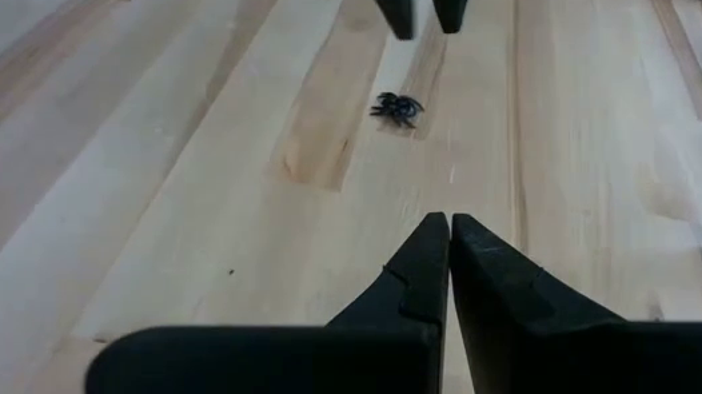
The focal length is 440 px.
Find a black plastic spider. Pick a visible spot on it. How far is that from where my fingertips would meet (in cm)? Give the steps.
Where the fingertips would meet: at (457, 241), depth: about 10.9 cm
Black plastic spider: at (397, 107), depth: about 27.7 cm
Forward = object depth - fingertip depth = 27.7 - 10.9 = 16.8 cm
Right of the fingertips: about -2.2 cm
Down from the fingertips: about -5.6 cm
Distance = sqrt(forward^2 + right^2 + down^2) = sqrt(16.8^2 + (-2.2)^2 + (-5.6)^2) = 17.8 cm
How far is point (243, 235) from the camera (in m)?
0.21
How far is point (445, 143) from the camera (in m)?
0.27
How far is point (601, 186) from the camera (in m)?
0.27
